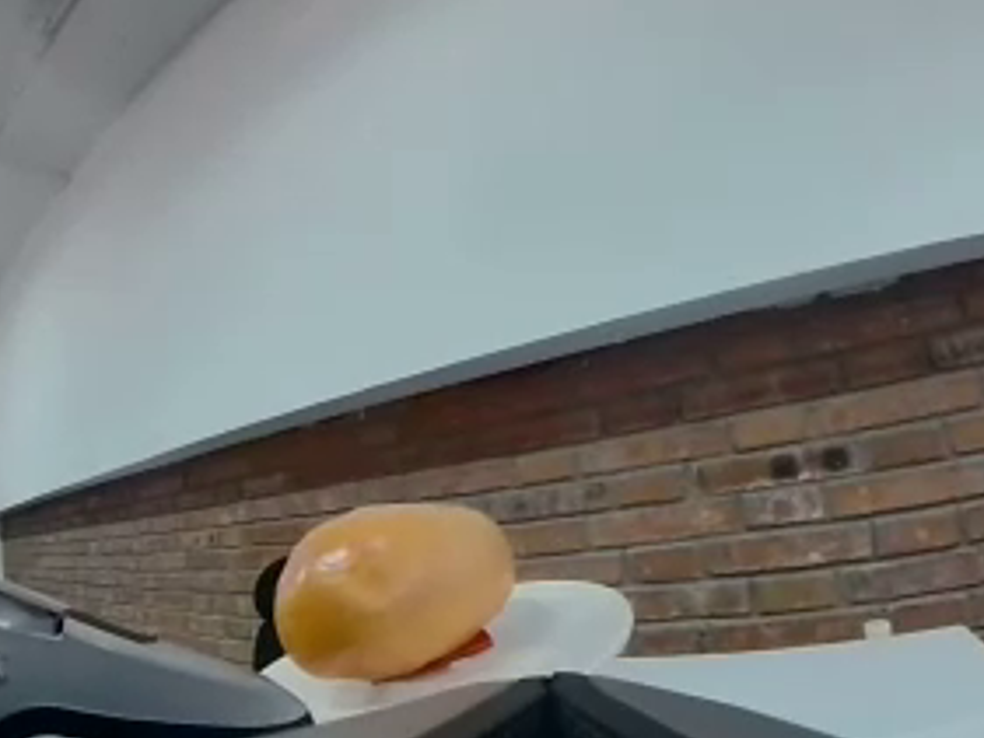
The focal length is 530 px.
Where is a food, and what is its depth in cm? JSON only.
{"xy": [386, 589], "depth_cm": 17.0}
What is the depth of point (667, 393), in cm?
80.0
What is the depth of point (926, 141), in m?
0.549
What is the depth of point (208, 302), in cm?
117.0
